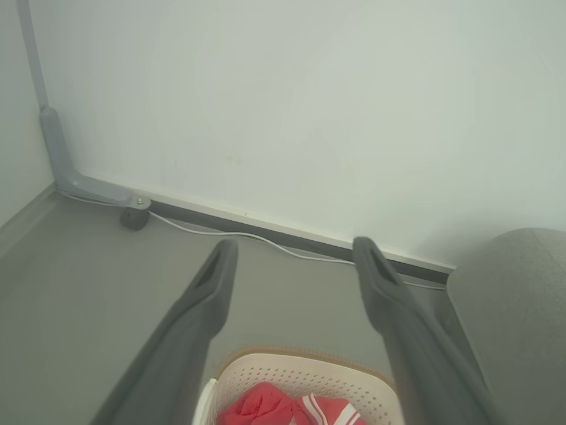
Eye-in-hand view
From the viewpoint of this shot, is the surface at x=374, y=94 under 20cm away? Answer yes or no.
no
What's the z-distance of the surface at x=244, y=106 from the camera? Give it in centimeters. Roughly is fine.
60
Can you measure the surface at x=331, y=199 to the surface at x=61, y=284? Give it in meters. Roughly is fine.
0.61
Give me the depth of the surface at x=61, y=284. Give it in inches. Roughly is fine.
23
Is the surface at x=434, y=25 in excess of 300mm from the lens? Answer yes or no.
yes
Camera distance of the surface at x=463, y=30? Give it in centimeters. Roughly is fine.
47
